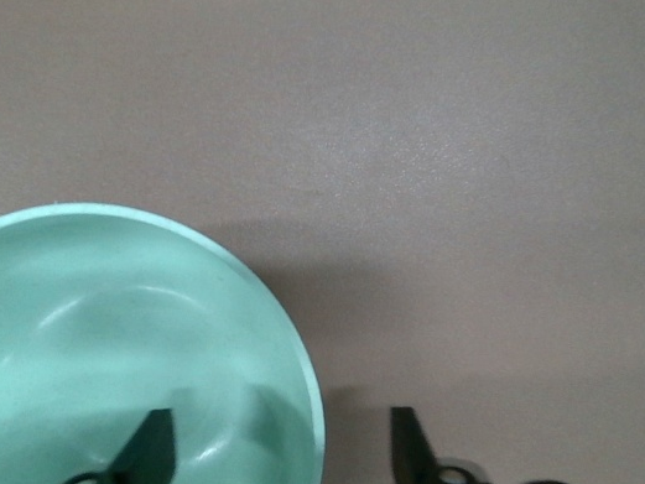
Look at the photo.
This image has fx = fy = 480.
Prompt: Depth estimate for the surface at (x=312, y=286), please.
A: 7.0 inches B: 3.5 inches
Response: A

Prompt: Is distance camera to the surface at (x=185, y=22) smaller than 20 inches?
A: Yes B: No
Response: A

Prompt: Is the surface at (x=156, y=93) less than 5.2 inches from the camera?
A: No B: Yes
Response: A

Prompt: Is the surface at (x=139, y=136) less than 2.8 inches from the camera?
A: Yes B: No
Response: B

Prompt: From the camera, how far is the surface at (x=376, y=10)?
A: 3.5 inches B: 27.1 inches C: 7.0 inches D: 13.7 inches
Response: C

